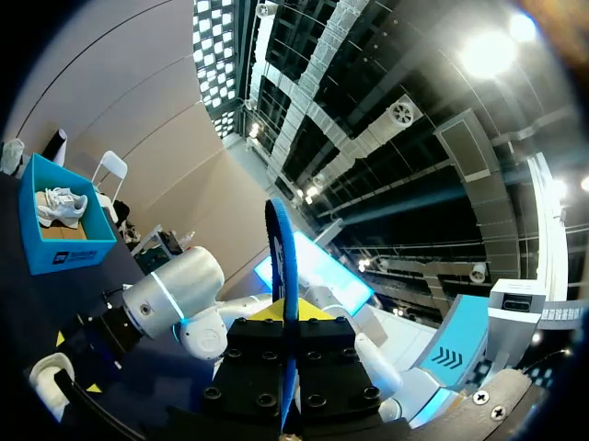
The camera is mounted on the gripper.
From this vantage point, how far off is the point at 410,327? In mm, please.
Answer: 2427
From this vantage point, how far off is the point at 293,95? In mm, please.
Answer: 5441
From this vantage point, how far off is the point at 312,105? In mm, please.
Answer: 5284
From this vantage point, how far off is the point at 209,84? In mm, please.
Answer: 5566
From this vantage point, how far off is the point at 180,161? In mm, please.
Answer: 2163
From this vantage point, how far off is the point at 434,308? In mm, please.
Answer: 6563
